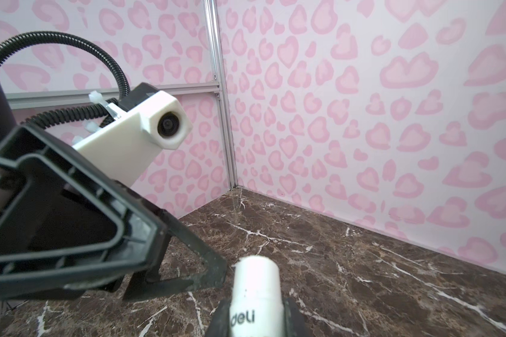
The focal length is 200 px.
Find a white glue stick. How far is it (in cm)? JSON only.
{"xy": [257, 308], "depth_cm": 8.0}
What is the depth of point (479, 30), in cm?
36.0
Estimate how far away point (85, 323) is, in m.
0.391
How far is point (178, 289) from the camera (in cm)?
13.8
